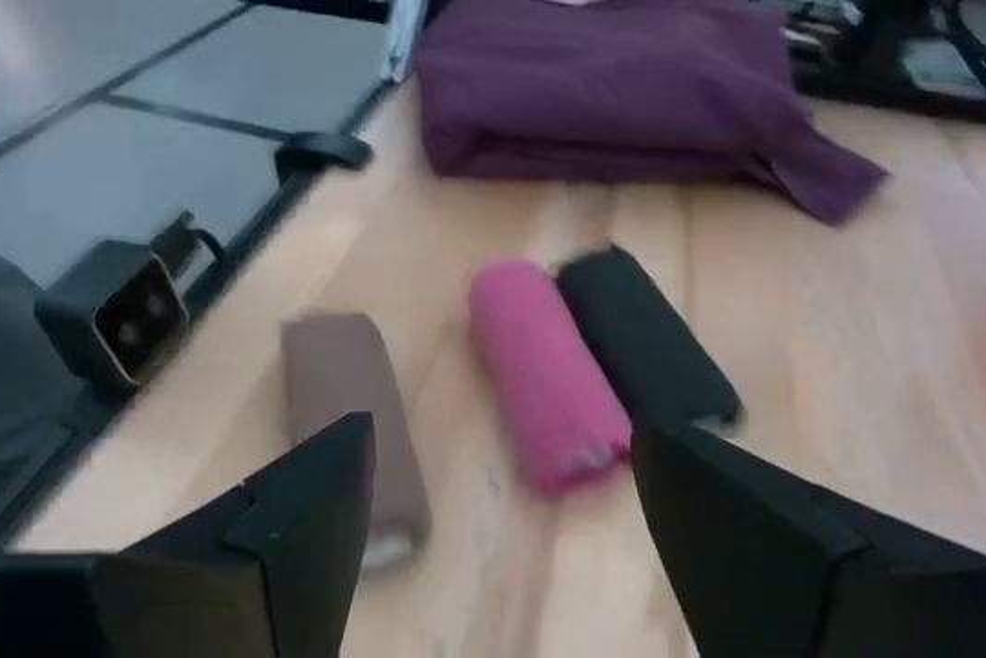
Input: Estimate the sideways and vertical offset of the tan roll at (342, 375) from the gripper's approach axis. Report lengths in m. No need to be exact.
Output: Left 0.05 meters / down 0.04 meters
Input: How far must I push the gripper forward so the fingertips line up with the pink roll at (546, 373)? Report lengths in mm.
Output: ~113 millimeters
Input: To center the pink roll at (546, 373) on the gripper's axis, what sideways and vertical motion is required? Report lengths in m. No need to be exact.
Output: Right 0.03 meters / down 0.04 meters
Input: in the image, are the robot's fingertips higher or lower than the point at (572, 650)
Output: Higher
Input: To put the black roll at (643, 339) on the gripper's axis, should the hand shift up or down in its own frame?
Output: Down
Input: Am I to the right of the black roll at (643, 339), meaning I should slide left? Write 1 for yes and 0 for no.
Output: 0
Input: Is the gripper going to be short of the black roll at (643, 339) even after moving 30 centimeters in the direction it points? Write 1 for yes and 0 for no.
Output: 0
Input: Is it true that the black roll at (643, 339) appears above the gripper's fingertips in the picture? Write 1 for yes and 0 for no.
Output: 1
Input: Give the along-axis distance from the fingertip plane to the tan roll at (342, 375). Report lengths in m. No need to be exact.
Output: ~0.11 meters
